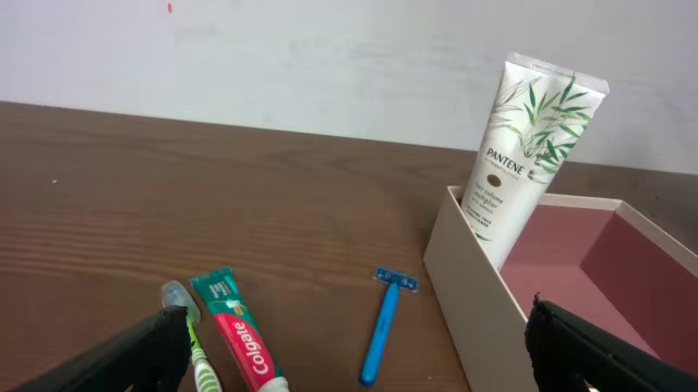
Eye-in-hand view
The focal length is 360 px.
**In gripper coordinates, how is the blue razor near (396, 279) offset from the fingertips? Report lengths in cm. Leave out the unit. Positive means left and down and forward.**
(-4.2, +14.5, +19.5)

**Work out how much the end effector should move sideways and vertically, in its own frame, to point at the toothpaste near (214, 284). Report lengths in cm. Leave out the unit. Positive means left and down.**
(+11.3, +12.0)

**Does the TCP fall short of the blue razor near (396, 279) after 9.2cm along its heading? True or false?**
true

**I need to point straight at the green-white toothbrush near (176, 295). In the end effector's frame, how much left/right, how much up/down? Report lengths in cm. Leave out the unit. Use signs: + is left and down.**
(+12.9, +10.7)

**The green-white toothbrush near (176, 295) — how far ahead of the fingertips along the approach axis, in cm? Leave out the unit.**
12.9

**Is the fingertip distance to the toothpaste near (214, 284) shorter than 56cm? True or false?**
true

